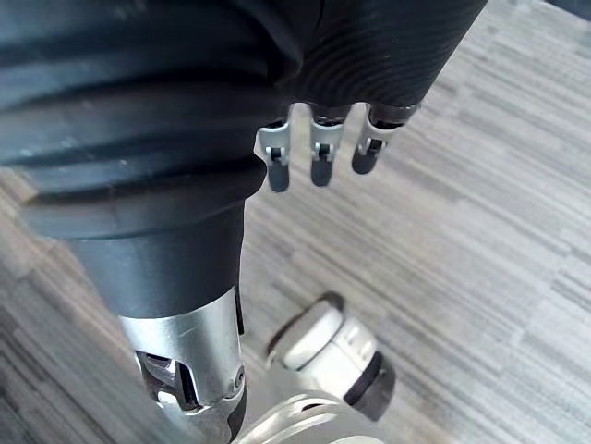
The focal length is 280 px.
The floor @ (479,185) appears at a camera distance of 60.6 centimetres.
As the crow flies, the surface at (21,240) to the floor @ (479,185) is 107.3 centimetres.
From the viewpoint of this photo, the surface at (209,348) is 8.2 centimetres away.
The distance between the lens and the surface at (383,257) is 58.9 centimetres.
